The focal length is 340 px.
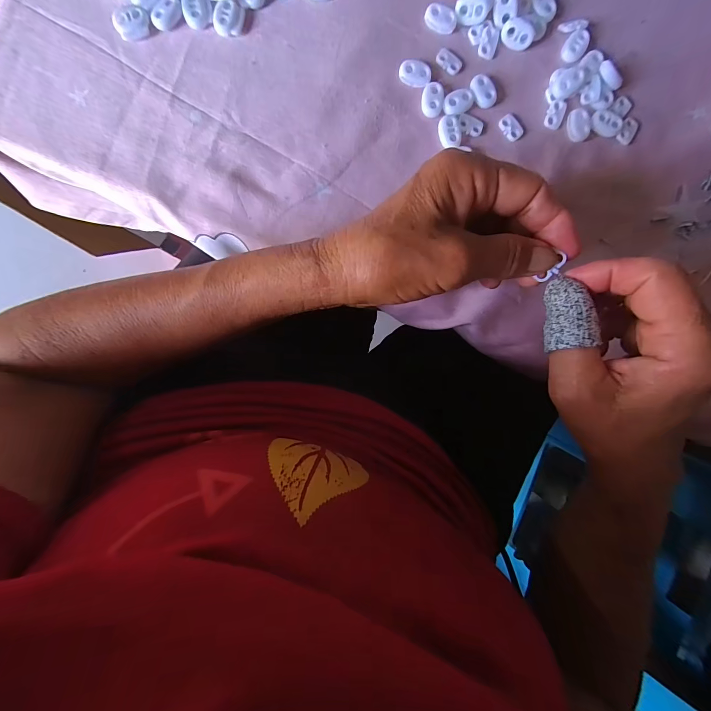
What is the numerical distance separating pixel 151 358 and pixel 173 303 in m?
0.042

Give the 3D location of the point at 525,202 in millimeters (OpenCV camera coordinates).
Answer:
(87, -78, 171)

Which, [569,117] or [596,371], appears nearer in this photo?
[596,371]

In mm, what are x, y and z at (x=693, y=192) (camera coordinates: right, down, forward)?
(255, -123, 254)

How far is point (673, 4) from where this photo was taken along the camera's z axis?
0.806 ft

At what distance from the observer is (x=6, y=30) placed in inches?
8.65

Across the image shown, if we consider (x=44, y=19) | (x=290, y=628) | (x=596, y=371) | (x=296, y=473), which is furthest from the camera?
(x=44, y=19)

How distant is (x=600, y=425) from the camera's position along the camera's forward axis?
0.571 feet

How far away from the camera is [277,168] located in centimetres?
23.6

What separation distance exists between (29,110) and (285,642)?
1.123ft

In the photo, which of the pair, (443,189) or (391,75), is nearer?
(443,189)

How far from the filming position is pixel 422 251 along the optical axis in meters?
0.154

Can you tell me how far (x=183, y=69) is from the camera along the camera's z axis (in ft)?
0.753

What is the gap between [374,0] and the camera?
0.233 metres

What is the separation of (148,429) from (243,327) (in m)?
0.080

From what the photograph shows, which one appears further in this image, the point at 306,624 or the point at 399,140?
the point at 399,140

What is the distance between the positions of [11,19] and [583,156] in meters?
0.402

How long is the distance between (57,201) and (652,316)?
1.484 ft

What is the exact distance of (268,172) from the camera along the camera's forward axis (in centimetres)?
23.6

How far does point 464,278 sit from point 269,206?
0.152 meters

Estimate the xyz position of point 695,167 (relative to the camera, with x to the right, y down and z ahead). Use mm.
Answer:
(253, -140, 250)

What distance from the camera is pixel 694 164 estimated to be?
0.251m

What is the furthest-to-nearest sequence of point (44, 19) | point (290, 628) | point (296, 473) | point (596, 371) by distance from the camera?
1. point (44, 19)
2. point (596, 371)
3. point (296, 473)
4. point (290, 628)
